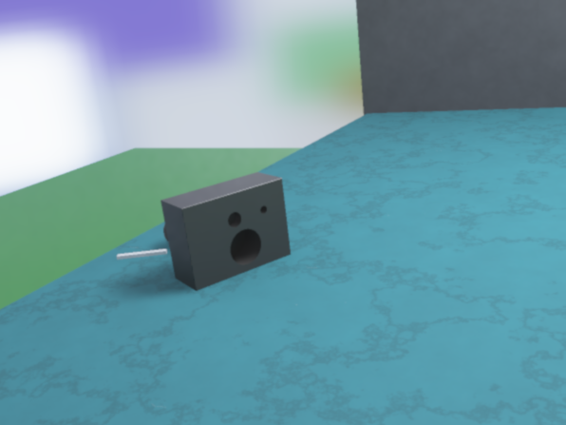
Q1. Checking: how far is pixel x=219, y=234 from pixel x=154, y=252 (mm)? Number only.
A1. 183

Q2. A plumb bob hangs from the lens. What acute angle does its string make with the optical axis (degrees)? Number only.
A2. 72

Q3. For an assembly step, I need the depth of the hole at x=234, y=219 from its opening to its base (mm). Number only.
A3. 15

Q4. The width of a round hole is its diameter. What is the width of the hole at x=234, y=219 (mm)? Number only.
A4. 21

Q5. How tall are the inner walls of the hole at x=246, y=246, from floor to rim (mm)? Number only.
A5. 40

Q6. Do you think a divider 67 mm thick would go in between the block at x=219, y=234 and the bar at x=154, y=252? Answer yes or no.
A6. Yes.

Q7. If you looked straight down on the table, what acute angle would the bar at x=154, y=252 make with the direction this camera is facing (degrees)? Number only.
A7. 89

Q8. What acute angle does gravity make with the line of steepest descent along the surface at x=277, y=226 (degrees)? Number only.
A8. 0

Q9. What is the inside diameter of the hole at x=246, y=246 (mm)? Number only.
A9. 50

